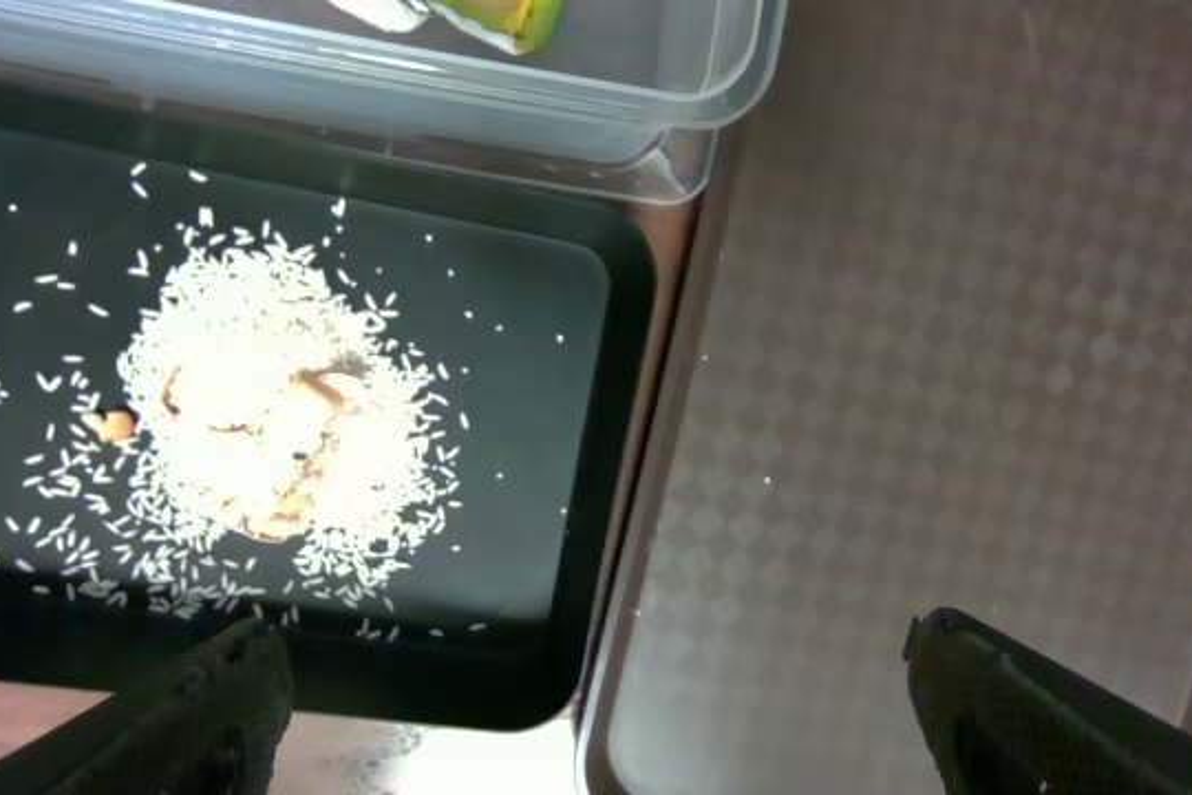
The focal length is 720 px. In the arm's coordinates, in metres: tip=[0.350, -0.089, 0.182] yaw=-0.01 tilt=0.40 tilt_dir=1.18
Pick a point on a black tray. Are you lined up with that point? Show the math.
Black tray: at (535, 246)
Where the gripper would land: (515, 445)
Gap right in the picture ≈ 0.007 m
Gap up in the picture ≈ 0.077 m
Picture right, in the arm's axes = (cos(yaw), sin(yaw)) = (cos(-0.01), sin(-0.01)) = (1.000, -0.010)
Picture up, in the arm's axes = (-sin(yaw), cos(yaw)) = (0.010, 1.000)
Move = gap right × picture right + gap up × picture up = 0.007 × (1.000, -0.010) + 0.077 × (0.010, 1.000) = (0.008, 0.077) m
Goal = tip + move = (0.350, -0.089) + (0.008, 0.077) = (0.358, -0.012) m
Length of the move = √(0.008² + 0.077²) = 0.077 m
Lined up (within 0.02 m)? 0.077 ≥ 0.02, so no
